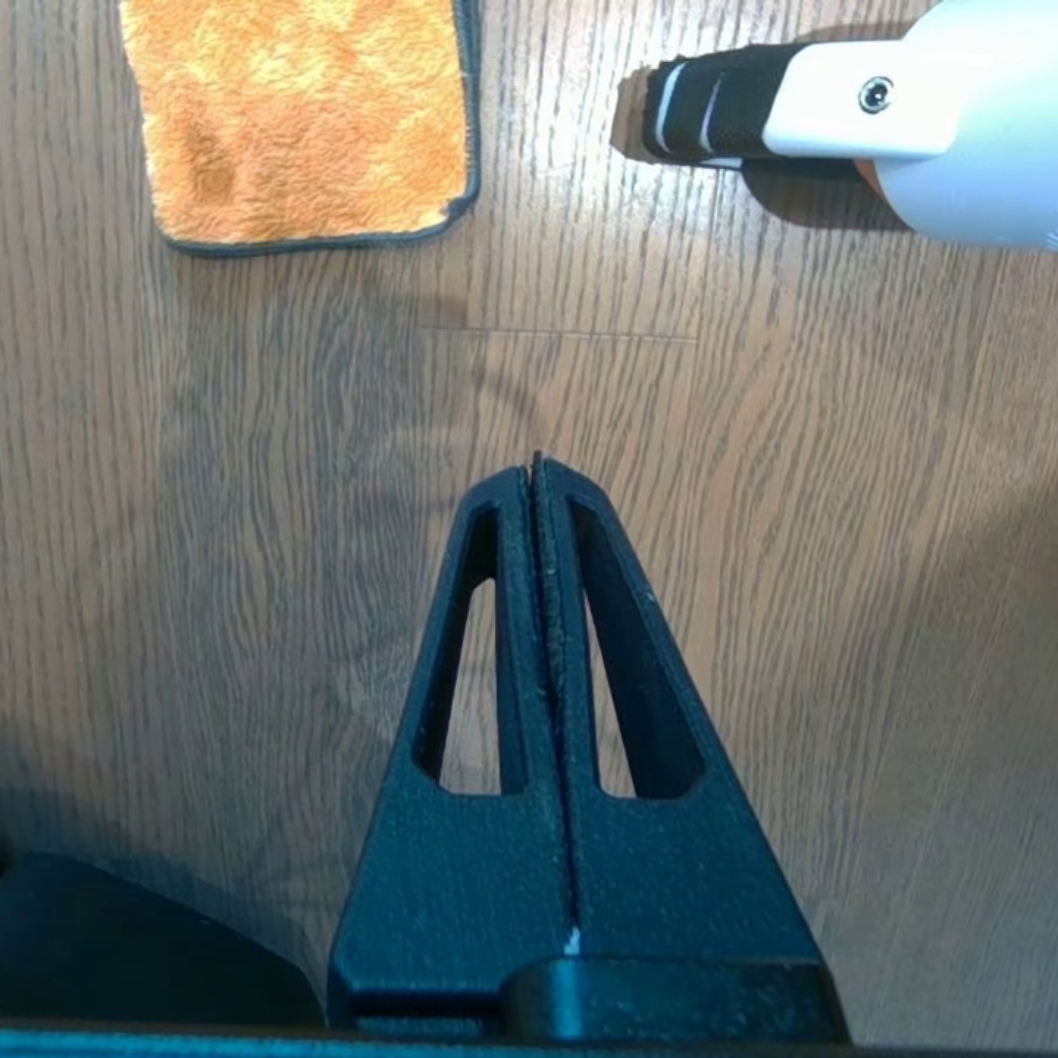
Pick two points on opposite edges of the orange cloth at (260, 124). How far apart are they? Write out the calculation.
True size ≈ 13.8 cm
Edge pixels: (143, 124), (469, 124)
Size in the image = 469 − 143 = 326 px
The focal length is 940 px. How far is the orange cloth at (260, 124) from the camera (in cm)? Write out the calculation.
Depth = focal length × true size / size in the image = 940 × 13.8 / 326 = 39.8 cm
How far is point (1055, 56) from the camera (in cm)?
23.5
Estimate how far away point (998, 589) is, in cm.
47.1
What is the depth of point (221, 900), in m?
0.551
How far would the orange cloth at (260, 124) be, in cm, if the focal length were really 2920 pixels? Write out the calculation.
Depth = focal length × true size / size in the image = 2920 × 13.8 / 326 = 123.6 cm
